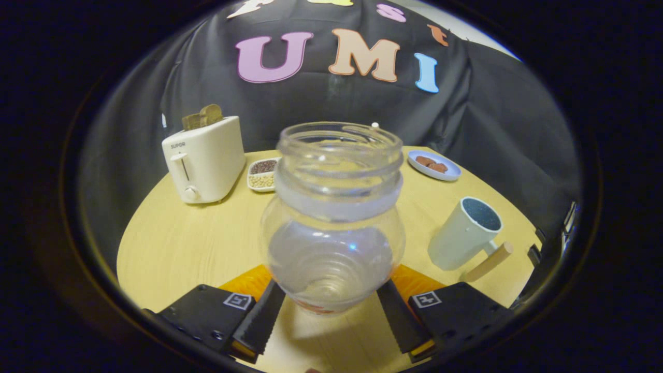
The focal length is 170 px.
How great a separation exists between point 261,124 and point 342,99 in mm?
342

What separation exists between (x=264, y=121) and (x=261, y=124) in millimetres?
18

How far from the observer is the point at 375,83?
576mm

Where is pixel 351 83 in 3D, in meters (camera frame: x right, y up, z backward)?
(0.065, 0.514, -0.556)

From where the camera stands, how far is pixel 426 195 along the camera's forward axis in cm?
35.4

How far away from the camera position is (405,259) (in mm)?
208

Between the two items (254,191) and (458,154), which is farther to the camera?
(458,154)

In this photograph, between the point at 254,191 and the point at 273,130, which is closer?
the point at 254,191

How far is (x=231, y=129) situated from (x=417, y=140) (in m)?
0.84

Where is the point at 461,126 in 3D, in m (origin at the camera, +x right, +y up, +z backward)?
(0.805, 0.487, -0.778)

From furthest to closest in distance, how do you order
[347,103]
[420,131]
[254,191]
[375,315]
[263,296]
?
[420,131], [347,103], [254,191], [375,315], [263,296]

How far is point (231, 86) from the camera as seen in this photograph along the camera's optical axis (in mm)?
422

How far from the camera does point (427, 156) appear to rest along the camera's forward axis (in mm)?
549

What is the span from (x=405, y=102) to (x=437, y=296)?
86.9cm

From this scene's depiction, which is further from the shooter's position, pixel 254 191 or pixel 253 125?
pixel 253 125

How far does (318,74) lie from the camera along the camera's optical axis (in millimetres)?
500

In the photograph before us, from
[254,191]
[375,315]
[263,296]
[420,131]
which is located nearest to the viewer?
[263,296]

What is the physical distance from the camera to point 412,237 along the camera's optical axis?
243mm

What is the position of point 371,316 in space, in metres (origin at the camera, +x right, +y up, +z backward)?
(0.039, -0.151, -0.132)

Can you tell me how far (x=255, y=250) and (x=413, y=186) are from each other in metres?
0.37

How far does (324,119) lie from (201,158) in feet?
1.76

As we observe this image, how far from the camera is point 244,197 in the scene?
29.3 centimetres

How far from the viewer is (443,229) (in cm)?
19.5
